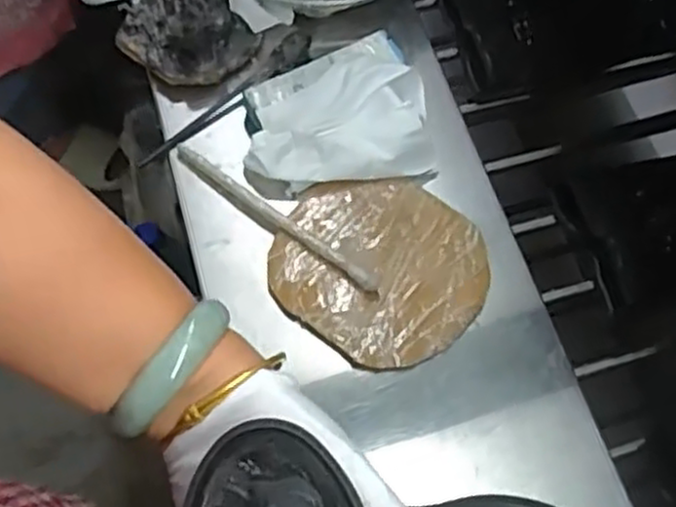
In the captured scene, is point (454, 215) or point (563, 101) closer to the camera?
point (454, 215)

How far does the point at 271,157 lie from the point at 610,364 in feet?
1.011

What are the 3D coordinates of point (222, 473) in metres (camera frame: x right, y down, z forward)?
(-0.043, 0.081, 0.279)

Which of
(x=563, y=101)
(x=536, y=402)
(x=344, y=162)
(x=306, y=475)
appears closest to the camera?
(x=306, y=475)

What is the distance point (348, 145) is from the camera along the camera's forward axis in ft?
1.915

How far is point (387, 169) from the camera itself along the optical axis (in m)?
0.595

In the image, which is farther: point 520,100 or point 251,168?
point 520,100

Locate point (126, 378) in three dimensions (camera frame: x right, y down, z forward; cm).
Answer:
(-8.8, 5.2, 31.5)

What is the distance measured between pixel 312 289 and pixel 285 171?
95 mm

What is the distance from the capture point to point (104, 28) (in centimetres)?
144.8

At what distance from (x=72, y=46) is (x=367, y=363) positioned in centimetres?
119.0

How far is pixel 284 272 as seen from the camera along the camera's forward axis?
1.833 ft

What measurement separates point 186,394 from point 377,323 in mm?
245

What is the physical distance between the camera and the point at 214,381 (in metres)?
0.318

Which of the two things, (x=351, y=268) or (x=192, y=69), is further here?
(x=192, y=69)

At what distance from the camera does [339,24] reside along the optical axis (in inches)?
26.77

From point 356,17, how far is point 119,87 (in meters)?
1.019

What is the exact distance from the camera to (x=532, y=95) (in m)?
0.684

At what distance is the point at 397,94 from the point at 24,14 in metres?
0.673

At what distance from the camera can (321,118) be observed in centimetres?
60.2

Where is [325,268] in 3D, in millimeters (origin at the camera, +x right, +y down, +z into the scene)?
(-9, 11, 562)

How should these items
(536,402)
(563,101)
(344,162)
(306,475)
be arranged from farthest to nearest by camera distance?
1. (563,101)
2. (344,162)
3. (536,402)
4. (306,475)

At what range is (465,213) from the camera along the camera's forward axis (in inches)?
24.18
